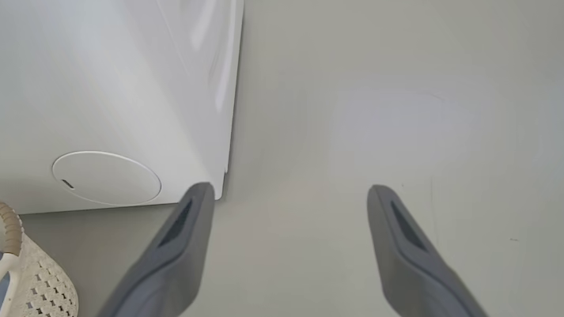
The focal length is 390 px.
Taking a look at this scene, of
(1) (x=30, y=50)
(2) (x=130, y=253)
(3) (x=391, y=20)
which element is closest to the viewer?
(1) (x=30, y=50)

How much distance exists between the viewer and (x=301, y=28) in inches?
24.12

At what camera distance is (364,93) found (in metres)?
0.516

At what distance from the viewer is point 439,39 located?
0.552m

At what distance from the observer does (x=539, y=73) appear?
492 mm

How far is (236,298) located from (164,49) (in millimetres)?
248

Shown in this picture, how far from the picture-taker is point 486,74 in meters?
0.503

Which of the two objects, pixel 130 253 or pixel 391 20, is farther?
pixel 391 20

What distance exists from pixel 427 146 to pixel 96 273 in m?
0.399

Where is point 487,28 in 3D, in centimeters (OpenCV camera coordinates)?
(30.1, -19.1, 55.3)

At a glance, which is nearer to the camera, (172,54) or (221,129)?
(172,54)

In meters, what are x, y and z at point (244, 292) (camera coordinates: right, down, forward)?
(-0.038, 0.132, 0.394)

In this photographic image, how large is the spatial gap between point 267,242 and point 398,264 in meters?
0.348

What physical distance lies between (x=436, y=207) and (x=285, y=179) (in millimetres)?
167

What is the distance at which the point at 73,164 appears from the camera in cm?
37.4

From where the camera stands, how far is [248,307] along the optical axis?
1.263ft

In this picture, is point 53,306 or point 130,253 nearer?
point 53,306

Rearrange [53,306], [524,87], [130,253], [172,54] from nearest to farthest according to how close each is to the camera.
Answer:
[172,54] → [53,306] → [130,253] → [524,87]

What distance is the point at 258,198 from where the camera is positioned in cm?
44.9

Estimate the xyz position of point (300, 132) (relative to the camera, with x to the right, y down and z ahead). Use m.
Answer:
(0.023, -0.034, 0.496)

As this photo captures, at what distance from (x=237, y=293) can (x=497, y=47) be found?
46.8 cm

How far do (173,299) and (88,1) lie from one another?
0.217 m

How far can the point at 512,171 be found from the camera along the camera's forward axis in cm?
42.2
